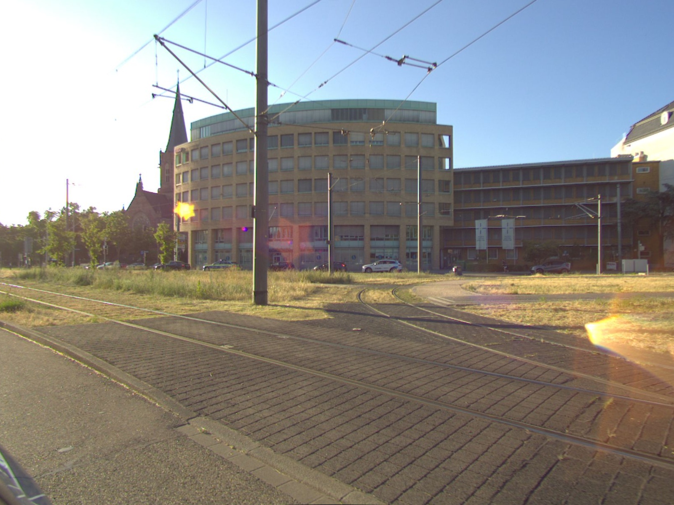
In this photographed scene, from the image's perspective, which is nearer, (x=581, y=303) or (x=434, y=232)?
(x=581, y=303)

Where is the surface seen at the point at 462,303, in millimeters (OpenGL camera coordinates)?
(3991, -1588, -13402)

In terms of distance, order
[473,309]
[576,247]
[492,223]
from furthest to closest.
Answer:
[492,223]
[576,247]
[473,309]

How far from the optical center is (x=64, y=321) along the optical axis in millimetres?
10068

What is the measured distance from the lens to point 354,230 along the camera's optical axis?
6446 cm

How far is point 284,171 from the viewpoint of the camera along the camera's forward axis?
6581cm

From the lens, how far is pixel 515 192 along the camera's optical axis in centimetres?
6768

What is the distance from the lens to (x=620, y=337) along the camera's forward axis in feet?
23.6

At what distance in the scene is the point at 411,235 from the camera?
70608mm

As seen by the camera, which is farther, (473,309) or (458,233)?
(458,233)

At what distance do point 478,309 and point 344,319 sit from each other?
14.9ft

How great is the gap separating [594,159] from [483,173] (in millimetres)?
16048

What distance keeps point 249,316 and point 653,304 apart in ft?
34.3

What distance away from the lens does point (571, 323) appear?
8824 mm

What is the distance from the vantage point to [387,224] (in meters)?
64.0

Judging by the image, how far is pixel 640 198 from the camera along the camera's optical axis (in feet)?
206

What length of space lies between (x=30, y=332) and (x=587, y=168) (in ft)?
239

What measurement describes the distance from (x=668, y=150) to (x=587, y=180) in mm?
10666

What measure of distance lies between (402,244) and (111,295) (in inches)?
1961

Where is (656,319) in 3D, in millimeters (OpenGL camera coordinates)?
(6760, -1375, -8921)

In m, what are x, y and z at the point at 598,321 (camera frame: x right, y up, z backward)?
(5.45, -1.40, -8.78)

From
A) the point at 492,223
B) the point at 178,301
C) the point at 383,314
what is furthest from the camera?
the point at 492,223

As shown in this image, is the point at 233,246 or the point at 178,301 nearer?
the point at 178,301
